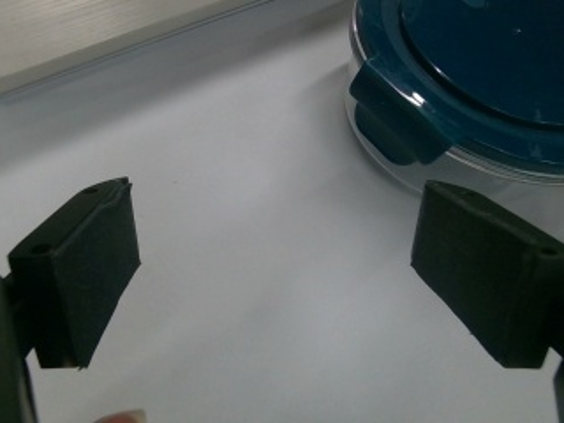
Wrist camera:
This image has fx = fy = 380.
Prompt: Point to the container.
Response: (512, 71)

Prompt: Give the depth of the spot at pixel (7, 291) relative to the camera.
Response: ~6.6 cm.

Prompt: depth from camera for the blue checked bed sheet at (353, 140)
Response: Blue checked bed sheet not found.

